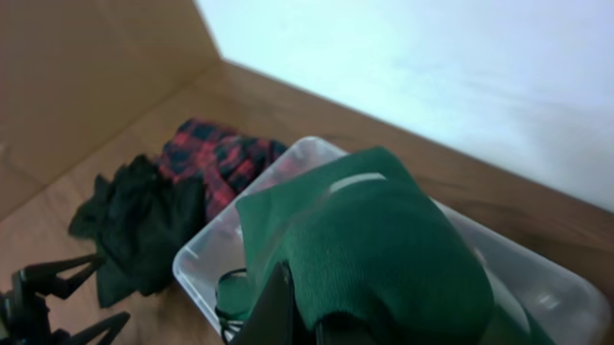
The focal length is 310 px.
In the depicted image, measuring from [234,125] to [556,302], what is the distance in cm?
66.6

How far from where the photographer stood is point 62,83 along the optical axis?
720 millimetres

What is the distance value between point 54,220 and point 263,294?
0.84m

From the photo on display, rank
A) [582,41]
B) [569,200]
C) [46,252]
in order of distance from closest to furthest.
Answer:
1. [582,41]
2. [569,200]
3. [46,252]

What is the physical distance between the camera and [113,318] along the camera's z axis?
0.33 metres

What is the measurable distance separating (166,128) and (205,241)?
50.4 cm

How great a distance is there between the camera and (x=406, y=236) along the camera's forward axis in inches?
3.78

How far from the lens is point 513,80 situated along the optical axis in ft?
1.37

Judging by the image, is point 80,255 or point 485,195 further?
point 80,255

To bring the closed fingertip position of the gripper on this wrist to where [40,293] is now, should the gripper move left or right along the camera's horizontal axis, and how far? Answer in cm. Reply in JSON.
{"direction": "left", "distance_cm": 31.5}

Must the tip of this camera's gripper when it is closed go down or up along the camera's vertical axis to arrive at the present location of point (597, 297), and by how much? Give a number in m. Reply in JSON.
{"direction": "down", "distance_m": 0.078}

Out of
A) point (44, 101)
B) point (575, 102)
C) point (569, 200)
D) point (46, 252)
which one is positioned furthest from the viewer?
point (44, 101)

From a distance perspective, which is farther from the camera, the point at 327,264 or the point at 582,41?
the point at 582,41

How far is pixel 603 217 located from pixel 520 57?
266 millimetres

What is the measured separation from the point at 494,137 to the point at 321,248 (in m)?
0.51

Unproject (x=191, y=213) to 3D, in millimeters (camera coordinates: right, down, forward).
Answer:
(-199, 74, 548)

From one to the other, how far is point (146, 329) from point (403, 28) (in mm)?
627

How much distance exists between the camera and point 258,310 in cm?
6.9

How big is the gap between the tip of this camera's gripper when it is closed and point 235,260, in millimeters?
398

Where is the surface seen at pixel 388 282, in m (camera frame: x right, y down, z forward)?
(0.023, 0.030, 0.084)

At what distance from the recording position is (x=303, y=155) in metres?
0.49

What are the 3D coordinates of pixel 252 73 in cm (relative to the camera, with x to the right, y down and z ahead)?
(-14.6, -27.8, 88.4)

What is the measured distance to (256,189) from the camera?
447mm

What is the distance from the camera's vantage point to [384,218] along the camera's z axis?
0.328 ft

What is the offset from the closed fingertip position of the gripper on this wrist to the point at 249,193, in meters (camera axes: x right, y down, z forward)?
(-0.076, -0.004, 0.344)

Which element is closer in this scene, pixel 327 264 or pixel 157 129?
pixel 327 264

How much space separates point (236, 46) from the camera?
87.9 centimetres
